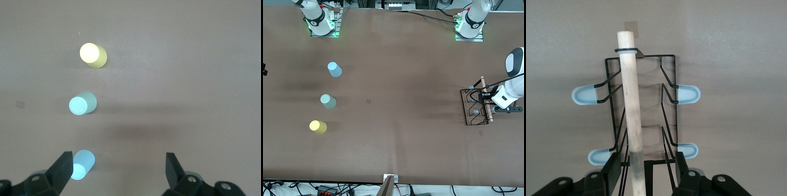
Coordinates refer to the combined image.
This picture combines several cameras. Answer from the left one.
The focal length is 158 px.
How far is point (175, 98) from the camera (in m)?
0.546
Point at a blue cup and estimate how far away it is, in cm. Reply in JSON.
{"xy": [82, 164], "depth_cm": 50.2}
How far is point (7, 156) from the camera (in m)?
0.583
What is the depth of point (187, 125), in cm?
55.7
